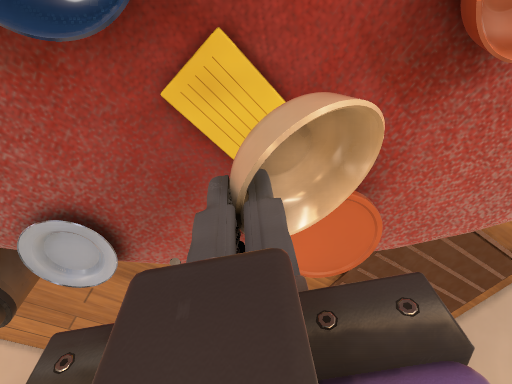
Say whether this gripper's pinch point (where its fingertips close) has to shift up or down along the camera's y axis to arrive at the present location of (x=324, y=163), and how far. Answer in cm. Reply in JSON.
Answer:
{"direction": "up", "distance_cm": 1.9}

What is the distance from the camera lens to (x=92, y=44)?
220 mm

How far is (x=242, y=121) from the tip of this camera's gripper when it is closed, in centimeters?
11.3

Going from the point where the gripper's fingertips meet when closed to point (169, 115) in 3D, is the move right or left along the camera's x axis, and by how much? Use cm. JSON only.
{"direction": "left", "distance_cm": 6.8}

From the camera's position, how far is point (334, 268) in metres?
0.294

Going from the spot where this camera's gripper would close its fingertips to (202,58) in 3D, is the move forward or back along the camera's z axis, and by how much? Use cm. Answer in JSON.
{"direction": "forward", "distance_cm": 6.5}

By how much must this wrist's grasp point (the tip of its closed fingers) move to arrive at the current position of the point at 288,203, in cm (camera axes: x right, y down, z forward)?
(2.8, 0.6, 2.7)

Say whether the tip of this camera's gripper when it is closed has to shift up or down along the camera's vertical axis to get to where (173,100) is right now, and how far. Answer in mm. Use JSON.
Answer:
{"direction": "up", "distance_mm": 76}

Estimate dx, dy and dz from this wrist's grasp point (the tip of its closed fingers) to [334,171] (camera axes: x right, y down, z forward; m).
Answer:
(0.056, -0.014, 0.025)

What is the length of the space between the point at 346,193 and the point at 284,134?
0.277 feet

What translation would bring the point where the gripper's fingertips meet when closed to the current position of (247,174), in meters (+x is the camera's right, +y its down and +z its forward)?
(0.004, -0.008, -0.039)

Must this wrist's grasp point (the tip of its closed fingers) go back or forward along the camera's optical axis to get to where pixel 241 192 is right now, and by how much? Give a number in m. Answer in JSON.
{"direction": "back", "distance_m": 0.034}

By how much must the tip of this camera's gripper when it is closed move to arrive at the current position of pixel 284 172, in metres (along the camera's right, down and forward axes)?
(0.024, -0.013, 0.019)

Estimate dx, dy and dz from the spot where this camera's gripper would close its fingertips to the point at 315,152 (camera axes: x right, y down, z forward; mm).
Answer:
(43, -25, 18)

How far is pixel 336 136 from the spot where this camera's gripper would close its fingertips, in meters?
0.064

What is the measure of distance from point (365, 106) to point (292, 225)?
0.082m

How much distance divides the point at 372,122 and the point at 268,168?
0.194 feet

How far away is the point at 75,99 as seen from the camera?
0.791 feet

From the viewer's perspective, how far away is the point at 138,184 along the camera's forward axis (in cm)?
28.8

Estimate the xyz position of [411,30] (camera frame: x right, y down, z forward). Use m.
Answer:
(0.122, -0.127, 0.229)
